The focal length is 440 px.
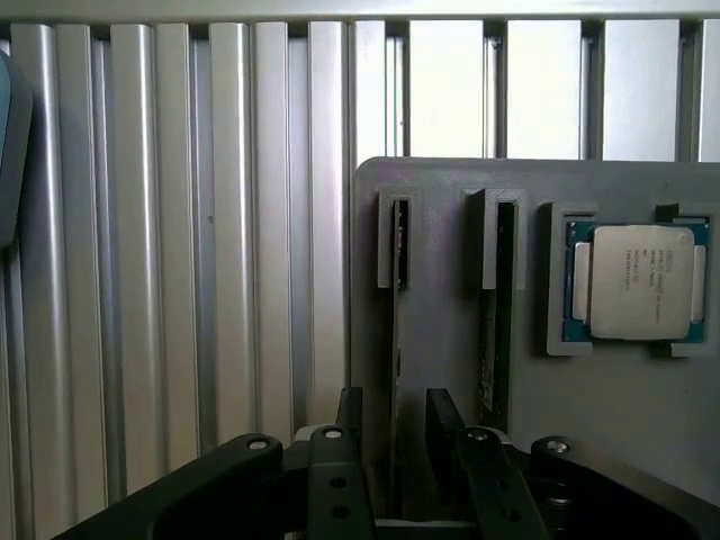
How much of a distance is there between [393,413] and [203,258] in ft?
0.33

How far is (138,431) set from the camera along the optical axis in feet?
0.61

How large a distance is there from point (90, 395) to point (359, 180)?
0.477ft

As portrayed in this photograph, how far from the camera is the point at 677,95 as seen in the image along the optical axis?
18.3cm

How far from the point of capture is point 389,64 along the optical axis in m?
0.18

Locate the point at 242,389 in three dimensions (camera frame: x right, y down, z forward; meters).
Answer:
(-0.049, 0.048, 0.187)

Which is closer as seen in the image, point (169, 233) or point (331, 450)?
point (331, 450)

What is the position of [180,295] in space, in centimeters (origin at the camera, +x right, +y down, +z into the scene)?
(-7.5, 0.8, 18.6)

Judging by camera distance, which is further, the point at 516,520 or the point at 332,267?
the point at 332,267

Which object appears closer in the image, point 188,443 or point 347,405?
point 347,405

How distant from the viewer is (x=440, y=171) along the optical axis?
174 millimetres

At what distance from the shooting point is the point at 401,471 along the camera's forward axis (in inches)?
7.05

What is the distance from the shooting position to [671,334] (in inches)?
6.40

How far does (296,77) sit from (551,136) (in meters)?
0.11

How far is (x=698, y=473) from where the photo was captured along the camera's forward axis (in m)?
0.18

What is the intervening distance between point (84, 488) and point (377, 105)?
205 millimetres

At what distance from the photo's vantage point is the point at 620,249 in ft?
0.53

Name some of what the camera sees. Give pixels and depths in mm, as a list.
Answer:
- grey holder [444,326]: 177 mm
- ram [397,338]: 165 mm
- slatted aluminium table [224,224]: 184 mm
- processor [637,281]: 161 mm
